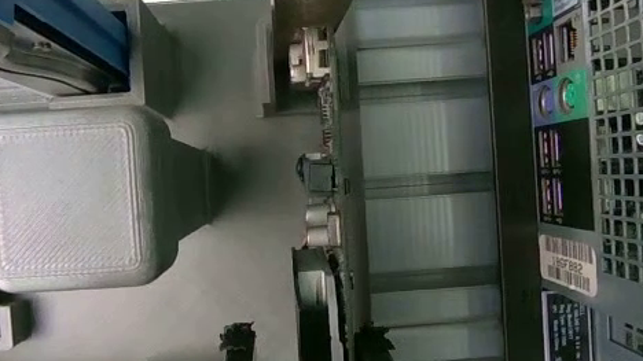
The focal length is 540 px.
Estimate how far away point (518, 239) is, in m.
0.21
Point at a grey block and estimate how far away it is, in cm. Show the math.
Position in the image: (65, 195)
Endpoints: (94, 107), (106, 287)
Size in pixels = √((106 − 94)² + (287 − 107)²) = 180 px
Actual size ≈ 2.8 cm
Depth = focal length × actual size / size in pixels = 540 × 2.8 / 180 = 8.4 cm
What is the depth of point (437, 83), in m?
0.23
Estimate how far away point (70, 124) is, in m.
0.08
